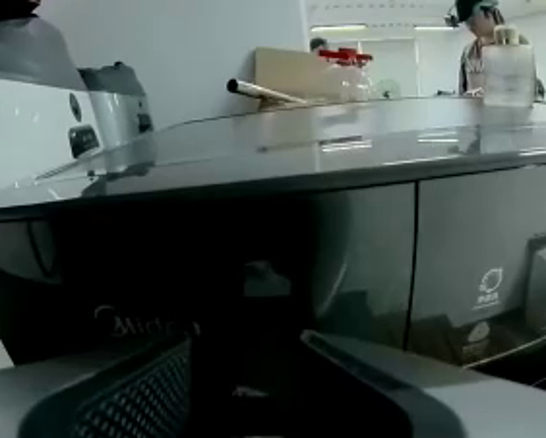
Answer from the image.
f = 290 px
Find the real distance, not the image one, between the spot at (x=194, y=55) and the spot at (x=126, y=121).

2.0 feet

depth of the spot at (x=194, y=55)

4.2 feet

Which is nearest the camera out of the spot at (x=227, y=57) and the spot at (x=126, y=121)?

the spot at (x=126, y=121)

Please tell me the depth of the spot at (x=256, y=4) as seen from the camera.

4.1 feet

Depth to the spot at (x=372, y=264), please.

0.3 feet

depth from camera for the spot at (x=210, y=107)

4.6 feet

